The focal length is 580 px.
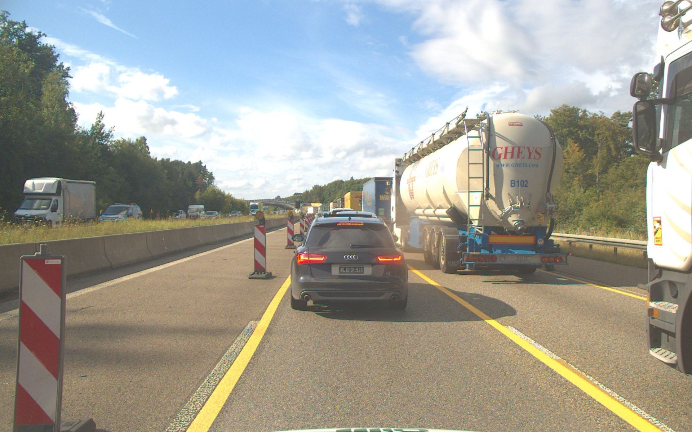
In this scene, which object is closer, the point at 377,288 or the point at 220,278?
the point at 377,288

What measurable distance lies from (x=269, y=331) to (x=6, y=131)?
4931 cm

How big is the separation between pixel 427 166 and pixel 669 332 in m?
13.3

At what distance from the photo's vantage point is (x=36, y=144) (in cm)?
5365

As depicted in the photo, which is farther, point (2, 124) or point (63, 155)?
point (63, 155)

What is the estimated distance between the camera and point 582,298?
35.6ft

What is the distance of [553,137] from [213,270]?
8980 millimetres

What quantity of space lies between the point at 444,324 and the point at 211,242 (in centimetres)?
2086

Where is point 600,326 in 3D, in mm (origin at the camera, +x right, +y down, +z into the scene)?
(3455, 1506, 8068)

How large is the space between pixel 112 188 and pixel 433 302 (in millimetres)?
61887

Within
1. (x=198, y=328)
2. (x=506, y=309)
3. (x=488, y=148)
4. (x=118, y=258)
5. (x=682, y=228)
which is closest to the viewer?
(x=682, y=228)

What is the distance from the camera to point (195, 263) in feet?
56.9

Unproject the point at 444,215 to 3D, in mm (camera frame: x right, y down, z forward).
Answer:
(2551, 68, 15936)

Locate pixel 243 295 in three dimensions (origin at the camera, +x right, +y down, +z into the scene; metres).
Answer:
(-2.01, 1.47, 10.78)

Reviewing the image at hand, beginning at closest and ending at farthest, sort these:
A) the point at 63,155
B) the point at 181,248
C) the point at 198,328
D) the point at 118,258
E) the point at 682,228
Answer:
the point at 682,228 → the point at 198,328 → the point at 118,258 → the point at 181,248 → the point at 63,155

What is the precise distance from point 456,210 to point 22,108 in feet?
156

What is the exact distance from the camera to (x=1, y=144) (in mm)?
47570

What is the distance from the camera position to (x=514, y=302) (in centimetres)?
1032

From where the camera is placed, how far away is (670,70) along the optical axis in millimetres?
4743

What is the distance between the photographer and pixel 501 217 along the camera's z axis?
43.1 ft

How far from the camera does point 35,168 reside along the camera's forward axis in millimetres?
53570

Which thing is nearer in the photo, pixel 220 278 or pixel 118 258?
pixel 220 278

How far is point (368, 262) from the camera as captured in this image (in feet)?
27.8
